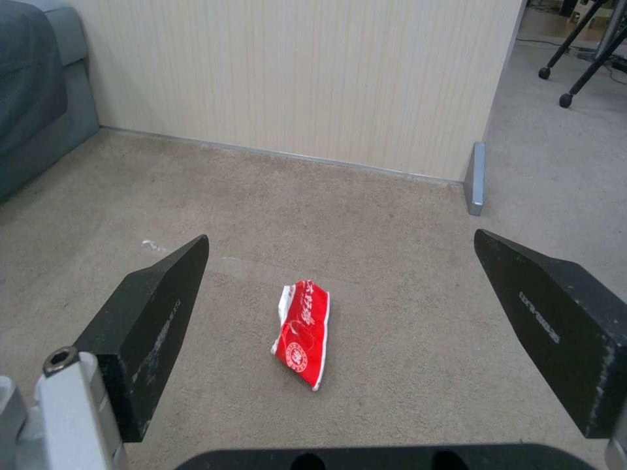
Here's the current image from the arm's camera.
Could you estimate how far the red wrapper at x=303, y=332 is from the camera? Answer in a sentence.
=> From the look of it, the red wrapper at x=303, y=332 is 55.3 cm from the camera.
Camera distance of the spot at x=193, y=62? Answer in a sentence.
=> The spot at x=193, y=62 appears at a camera distance of 93.2 cm.
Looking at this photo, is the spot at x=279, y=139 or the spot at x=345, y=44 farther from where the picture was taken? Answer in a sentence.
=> Of the spot at x=279, y=139 and the spot at x=345, y=44, the one farther from the camera is the spot at x=279, y=139.
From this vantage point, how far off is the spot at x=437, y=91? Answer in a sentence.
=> Along the camera's viewing axis, the spot at x=437, y=91 is 89.4 cm out.
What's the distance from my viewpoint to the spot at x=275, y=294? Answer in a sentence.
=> From the lens, the spot at x=275, y=294 is about 66.2 cm away.
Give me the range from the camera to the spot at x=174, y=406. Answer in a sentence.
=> From where the picture was taken, the spot at x=174, y=406 is about 48.4 cm away.
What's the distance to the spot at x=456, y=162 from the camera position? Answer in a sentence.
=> In this image, the depth of the spot at x=456, y=162 is roughly 97.9 cm.
